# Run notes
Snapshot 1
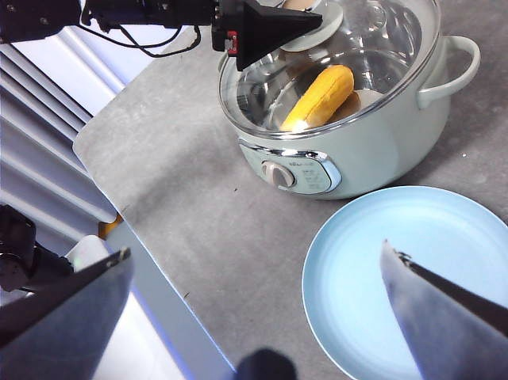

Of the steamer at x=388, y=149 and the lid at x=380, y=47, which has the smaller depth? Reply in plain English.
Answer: It looks like the steamer is nearer.
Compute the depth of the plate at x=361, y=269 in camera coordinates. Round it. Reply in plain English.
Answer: 0.37 meters or so.
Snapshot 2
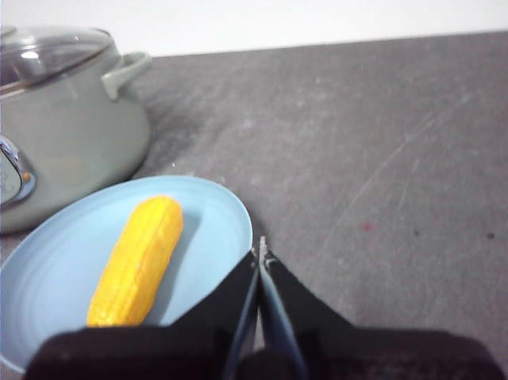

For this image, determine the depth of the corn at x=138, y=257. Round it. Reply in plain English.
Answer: Roughly 0.25 meters from the viewpoint.
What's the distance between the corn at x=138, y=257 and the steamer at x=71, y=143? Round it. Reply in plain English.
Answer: Looks like 0.14 meters.
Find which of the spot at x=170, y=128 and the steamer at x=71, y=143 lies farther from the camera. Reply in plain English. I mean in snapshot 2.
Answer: It would be the spot at x=170, y=128.
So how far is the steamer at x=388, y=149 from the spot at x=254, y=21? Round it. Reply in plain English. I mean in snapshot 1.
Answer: About 0.19 meters apart.
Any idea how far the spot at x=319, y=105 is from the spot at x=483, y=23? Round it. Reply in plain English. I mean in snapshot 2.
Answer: Approximately 0.39 meters.
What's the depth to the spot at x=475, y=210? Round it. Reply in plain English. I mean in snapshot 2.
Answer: Close to 0.30 meters.
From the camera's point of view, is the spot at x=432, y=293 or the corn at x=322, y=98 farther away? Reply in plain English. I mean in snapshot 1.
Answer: I'd go with the corn at x=322, y=98.
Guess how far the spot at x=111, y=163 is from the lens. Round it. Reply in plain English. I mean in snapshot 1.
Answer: 0.69 meters, roughly.
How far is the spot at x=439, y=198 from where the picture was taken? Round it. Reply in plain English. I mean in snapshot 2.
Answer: 0.31 meters, roughly.
